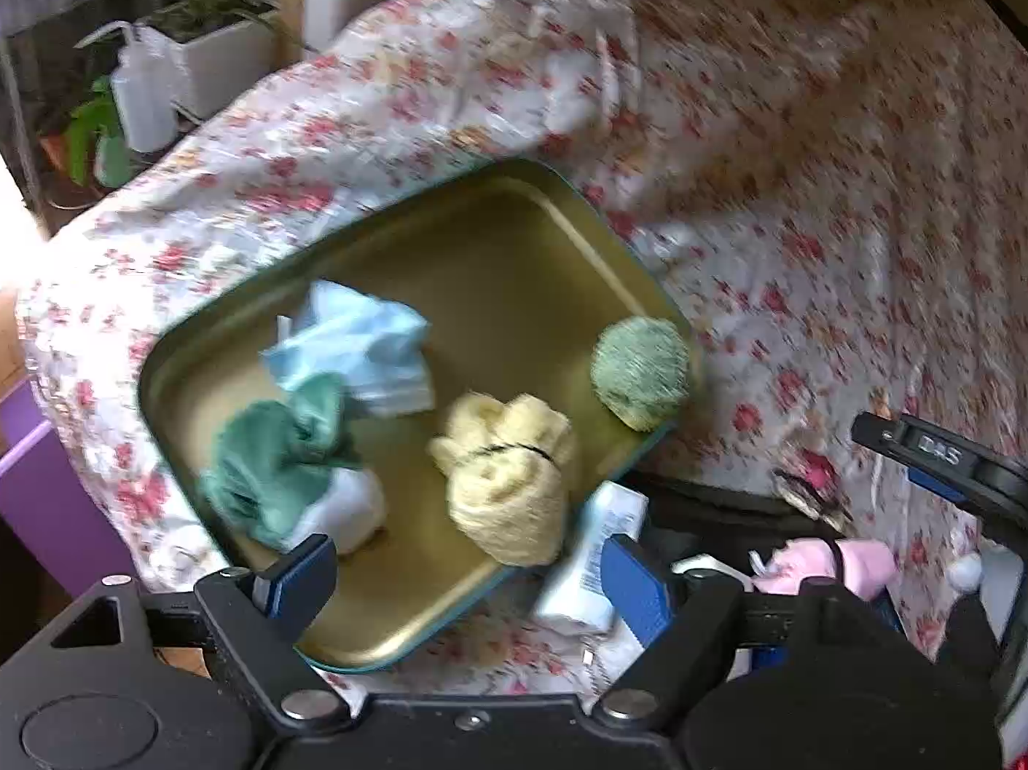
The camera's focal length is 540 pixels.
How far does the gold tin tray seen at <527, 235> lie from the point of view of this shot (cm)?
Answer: It's 35.0 cm away.
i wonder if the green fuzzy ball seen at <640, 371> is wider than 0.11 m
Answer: Nope.
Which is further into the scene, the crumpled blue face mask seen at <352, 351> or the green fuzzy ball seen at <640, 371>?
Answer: Probably the green fuzzy ball.
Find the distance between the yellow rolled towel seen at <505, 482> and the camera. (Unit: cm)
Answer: 22.9 cm or so.
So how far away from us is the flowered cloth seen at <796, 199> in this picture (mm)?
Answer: It's about 432 mm away.
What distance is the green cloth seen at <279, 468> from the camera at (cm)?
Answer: About 21.6 cm from the camera.
